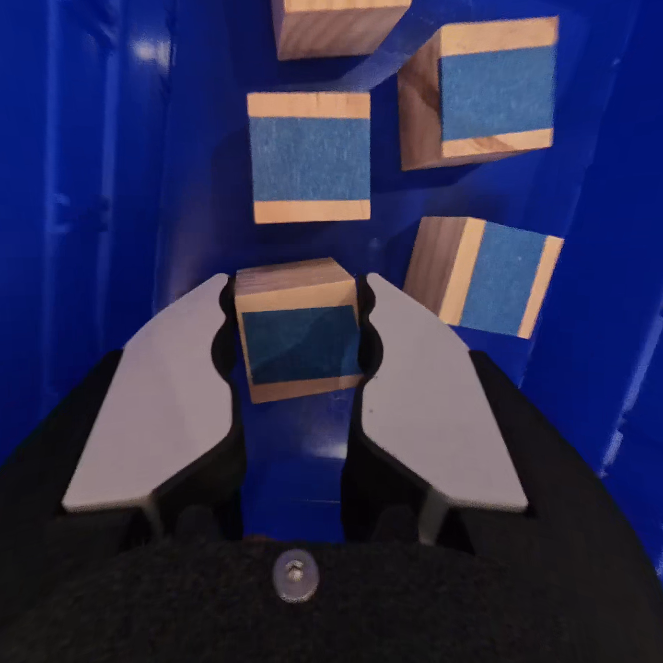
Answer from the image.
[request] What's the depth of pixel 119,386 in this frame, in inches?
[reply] About 3.1 in
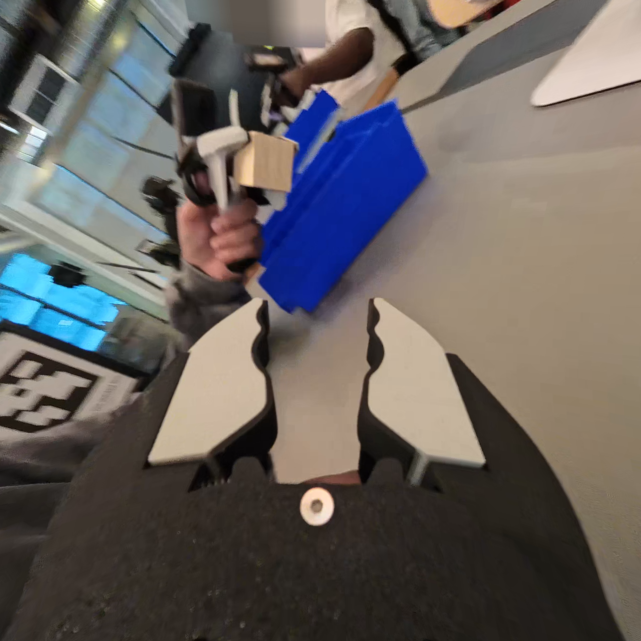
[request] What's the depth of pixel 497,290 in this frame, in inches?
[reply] About 8.6 in
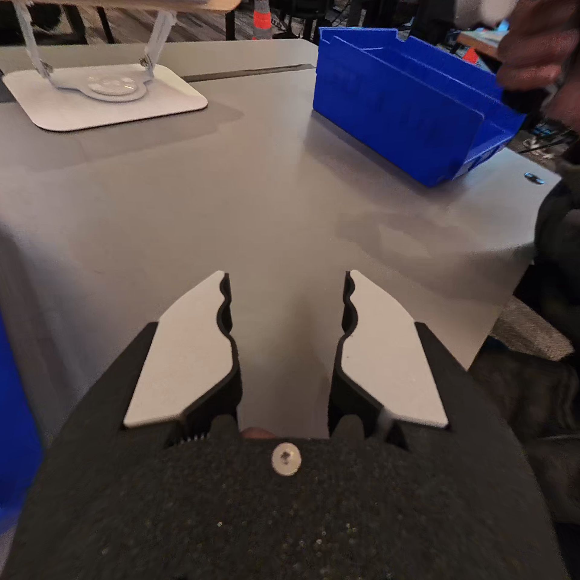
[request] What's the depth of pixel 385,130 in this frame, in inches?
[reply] About 14.5 in
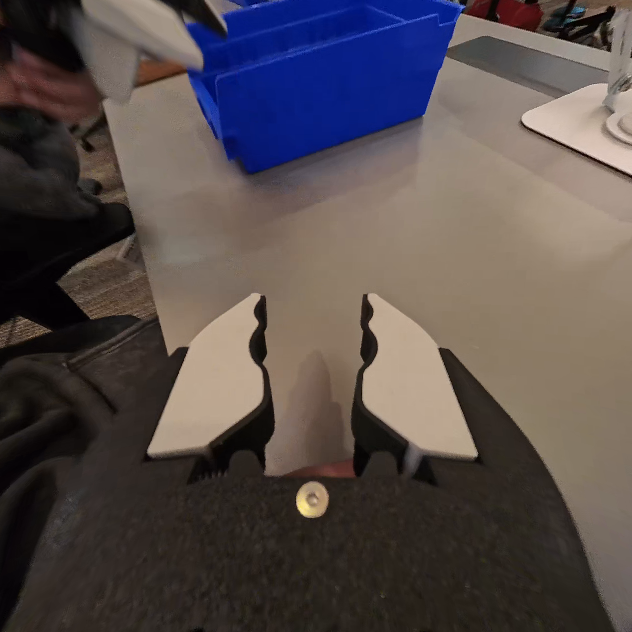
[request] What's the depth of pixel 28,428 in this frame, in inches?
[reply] About 8.4 in
